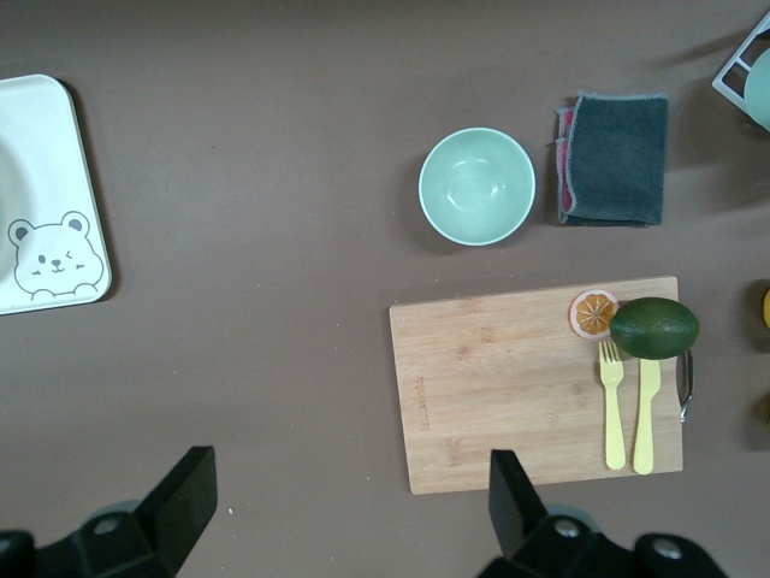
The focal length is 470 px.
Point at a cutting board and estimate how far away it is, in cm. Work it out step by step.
Location: (496, 372)
Edges: (532, 291), (552, 482)
Apparent size = √((552 − 532)² + (482 − 291)²) = 192 px
Real size ≈ 23.8 cm
Depth = focal length × real size / apparent size = 470 × 23.8 / 192 = 58.3 cm
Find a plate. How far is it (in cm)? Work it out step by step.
Location: (54, 265)
Edges: (55, 80), (55, 306)
Apparent size = 306 − 80 = 226 px
Real size ≈ 26.8 cm
Depth = focal length × real size / apparent size = 470 × 26.8 / 226 = 55.7 cm
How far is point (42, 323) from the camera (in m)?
0.584
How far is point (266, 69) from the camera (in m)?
0.527
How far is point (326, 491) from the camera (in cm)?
59.7
